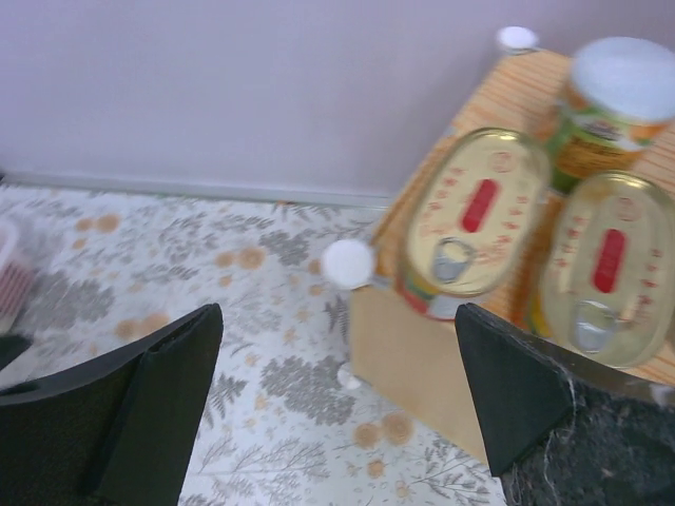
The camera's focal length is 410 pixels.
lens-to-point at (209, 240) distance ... 26.1 inches
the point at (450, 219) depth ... 10.1 inches
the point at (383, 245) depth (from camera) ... 11.6 inches
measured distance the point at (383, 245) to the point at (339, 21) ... 11.7 inches
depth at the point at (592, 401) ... 2.7 inches
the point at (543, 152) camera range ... 11.2 inches
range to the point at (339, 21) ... 17.8 inches
